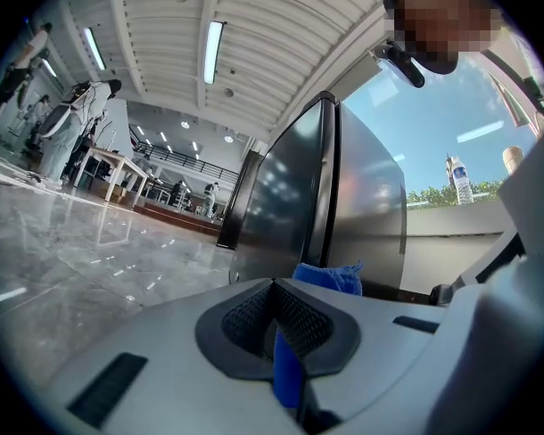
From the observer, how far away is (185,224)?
205.7 centimetres

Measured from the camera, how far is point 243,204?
1.385 metres

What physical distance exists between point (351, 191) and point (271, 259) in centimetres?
17.2

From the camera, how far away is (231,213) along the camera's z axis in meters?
1.342

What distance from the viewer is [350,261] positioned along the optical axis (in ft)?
0.609

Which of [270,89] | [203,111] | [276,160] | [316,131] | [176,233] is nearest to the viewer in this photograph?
[316,131]

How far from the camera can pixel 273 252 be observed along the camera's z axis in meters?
0.224

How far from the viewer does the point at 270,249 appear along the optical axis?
0.776ft

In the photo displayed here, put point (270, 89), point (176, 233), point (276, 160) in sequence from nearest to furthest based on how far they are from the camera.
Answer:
1. point (276, 160)
2. point (176, 233)
3. point (270, 89)

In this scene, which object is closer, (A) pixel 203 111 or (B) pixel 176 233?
(B) pixel 176 233

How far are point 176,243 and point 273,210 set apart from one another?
2.879 ft

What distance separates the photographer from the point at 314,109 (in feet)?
0.717

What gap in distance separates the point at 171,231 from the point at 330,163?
5.386ft

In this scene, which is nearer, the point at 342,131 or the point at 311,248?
the point at 311,248

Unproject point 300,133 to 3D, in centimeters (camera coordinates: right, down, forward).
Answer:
(5.7, -17.2, 24.4)

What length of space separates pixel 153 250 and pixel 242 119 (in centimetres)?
381.6

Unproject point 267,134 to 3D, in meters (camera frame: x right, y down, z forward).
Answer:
(-0.112, -2.290, 3.331)

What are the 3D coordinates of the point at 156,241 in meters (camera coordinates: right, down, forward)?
(-0.708, 0.150, 0.676)

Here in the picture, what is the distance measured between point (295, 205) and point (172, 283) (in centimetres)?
40.4

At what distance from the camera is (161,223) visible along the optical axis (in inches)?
64.52

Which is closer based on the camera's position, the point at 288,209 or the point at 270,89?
the point at 288,209

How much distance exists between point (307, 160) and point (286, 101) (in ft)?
10.548

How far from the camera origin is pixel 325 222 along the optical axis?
165 mm
